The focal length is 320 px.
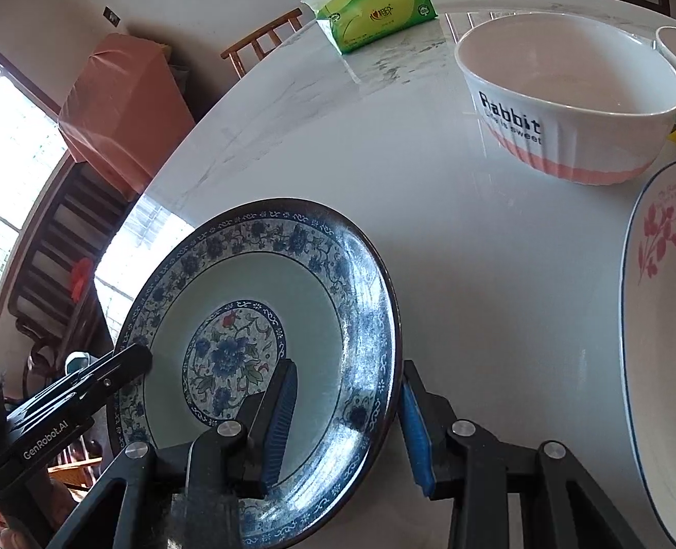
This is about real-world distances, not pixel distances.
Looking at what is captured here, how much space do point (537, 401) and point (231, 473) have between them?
0.335ft

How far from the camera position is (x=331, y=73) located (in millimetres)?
295

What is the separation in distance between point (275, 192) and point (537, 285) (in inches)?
7.18

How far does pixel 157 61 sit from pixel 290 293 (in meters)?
2.155

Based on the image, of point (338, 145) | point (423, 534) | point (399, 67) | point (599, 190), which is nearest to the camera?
point (423, 534)

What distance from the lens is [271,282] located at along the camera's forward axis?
16.1 cm

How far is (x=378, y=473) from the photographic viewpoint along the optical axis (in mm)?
105

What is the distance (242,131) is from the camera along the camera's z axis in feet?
1.058

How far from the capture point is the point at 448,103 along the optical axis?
186 millimetres

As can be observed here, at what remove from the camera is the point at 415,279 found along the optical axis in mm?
139

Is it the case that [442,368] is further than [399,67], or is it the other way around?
[399,67]

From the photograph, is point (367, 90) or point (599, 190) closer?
point (599, 190)

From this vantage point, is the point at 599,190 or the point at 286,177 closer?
the point at 599,190

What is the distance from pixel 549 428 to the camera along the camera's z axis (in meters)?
0.084

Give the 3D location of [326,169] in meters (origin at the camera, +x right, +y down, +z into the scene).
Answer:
(-0.008, -0.072, 0.210)

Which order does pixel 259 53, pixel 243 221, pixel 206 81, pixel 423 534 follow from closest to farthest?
1. pixel 423 534
2. pixel 243 221
3. pixel 259 53
4. pixel 206 81

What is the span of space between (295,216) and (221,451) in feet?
0.388

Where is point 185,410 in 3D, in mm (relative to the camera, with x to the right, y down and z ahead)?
(-86, 75, 151)

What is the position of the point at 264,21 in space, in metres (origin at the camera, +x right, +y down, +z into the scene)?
(-0.354, -1.212, 1.125)

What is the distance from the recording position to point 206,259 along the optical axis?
0.186 meters

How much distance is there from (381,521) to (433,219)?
13.7 cm

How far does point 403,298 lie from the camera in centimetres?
13.8

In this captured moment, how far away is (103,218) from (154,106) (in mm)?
1106
